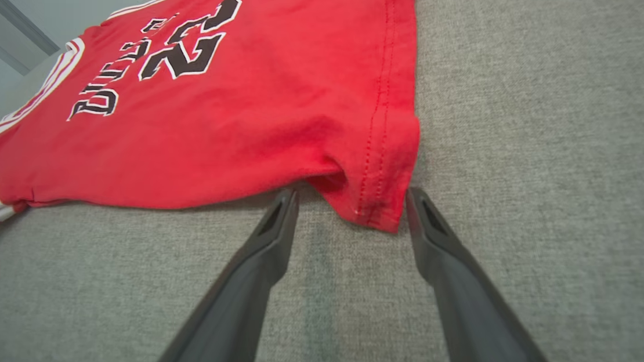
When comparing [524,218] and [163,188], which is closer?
[524,218]

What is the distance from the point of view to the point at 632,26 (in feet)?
0.34

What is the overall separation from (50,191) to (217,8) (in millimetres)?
173

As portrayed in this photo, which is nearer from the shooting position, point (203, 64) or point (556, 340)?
point (556, 340)

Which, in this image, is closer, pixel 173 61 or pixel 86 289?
pixel 86 289

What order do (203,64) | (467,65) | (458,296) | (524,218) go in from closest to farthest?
(458,296) → (524,218) → (467,65) → (203,64)

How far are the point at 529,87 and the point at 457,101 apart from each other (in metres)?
0.03

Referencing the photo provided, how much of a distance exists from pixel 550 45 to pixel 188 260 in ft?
0.60

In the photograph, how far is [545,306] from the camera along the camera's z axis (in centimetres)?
7.8

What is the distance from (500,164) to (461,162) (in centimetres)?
1.3

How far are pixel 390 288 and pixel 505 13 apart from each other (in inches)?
5.58

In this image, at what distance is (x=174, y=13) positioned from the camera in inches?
11.00

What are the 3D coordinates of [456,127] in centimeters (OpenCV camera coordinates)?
(5.4, -2.2, 11.1)

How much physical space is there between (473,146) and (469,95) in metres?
0.03

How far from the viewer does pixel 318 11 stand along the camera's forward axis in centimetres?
17.7

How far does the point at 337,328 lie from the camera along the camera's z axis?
9.5 cm

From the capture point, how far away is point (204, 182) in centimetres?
13.9

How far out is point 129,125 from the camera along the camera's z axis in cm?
18.6

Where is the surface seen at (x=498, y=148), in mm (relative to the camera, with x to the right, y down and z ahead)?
(65, -12, 101)

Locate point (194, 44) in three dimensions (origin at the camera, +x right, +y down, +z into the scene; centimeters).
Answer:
(-9.3, -10.0, 21.0)

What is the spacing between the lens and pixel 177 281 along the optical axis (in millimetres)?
124

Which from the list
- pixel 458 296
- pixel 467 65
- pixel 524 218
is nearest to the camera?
pixel 458 296

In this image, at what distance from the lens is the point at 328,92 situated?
132 mm
